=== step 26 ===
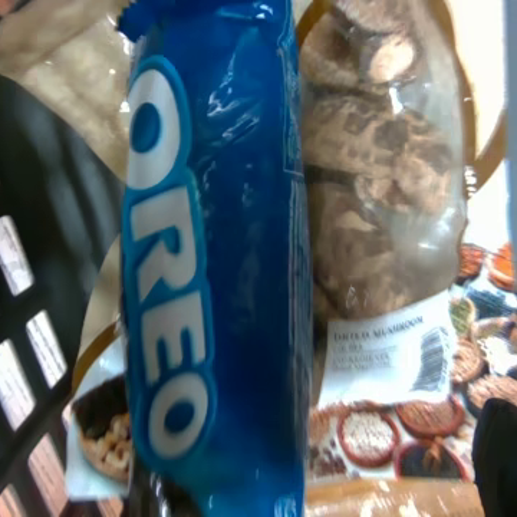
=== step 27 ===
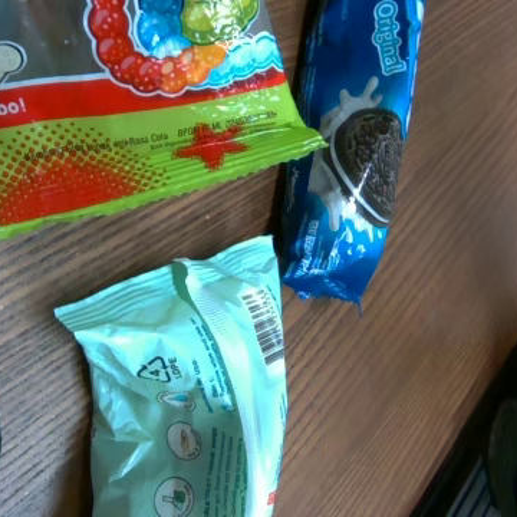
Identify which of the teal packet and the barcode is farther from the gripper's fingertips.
The barcode.
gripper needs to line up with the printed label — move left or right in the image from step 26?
Right.
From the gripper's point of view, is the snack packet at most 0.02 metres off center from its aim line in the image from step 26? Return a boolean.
False
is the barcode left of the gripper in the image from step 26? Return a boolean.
False
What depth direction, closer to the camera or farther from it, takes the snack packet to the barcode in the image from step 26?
Farther.
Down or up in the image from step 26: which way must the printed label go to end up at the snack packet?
Up.
